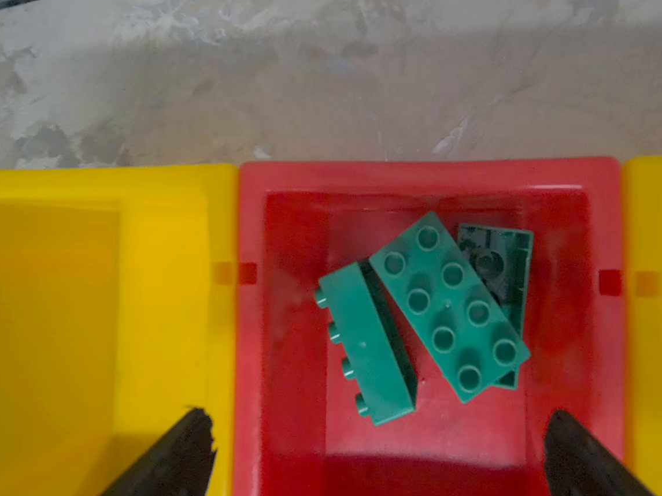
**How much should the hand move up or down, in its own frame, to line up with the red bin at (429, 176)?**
Up by 4.4 cm.

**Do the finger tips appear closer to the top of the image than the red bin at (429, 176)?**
No.

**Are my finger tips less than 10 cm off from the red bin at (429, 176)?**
Yes.

